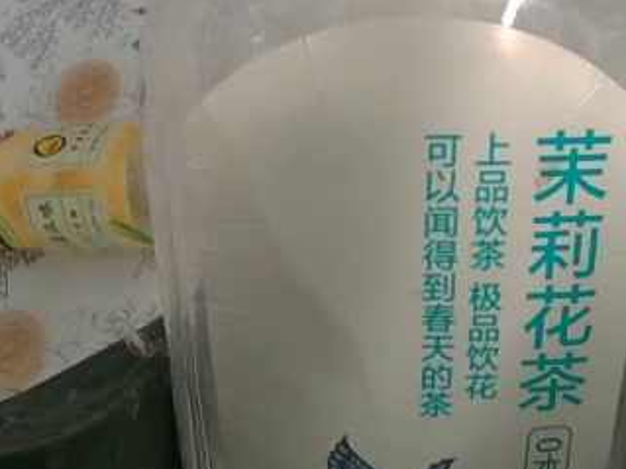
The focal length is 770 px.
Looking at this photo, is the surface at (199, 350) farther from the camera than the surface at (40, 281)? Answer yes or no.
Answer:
No
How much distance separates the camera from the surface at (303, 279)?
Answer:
73 mm
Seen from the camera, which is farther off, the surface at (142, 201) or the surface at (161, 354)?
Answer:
The surface at (142, 201)
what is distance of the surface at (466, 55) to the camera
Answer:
63 mm
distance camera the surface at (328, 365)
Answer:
76 mm
